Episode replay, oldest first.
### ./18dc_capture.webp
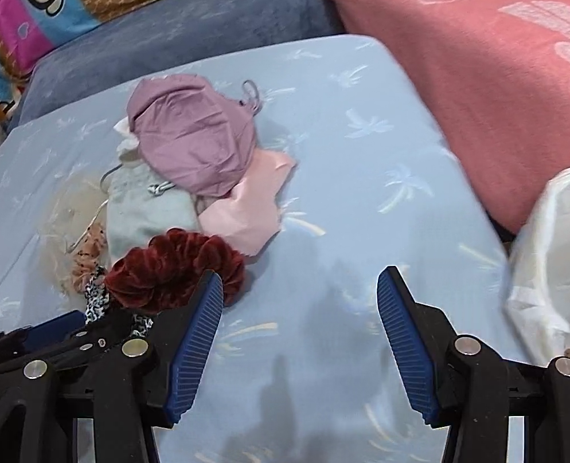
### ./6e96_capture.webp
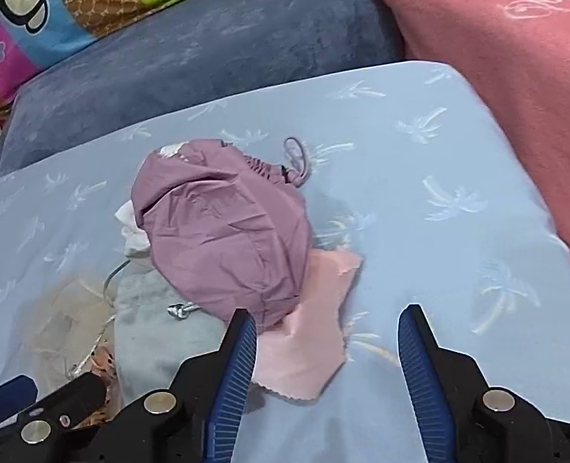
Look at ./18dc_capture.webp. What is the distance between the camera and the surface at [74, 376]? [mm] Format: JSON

{"result_mm": 76}

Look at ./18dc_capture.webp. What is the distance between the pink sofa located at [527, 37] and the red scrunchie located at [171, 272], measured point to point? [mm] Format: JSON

{"result_mm": 430}

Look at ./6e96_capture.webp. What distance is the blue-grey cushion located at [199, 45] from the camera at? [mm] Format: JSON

{"result_mm": 648}

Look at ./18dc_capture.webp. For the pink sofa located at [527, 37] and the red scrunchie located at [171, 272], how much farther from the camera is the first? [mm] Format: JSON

{"result_mm": 83}

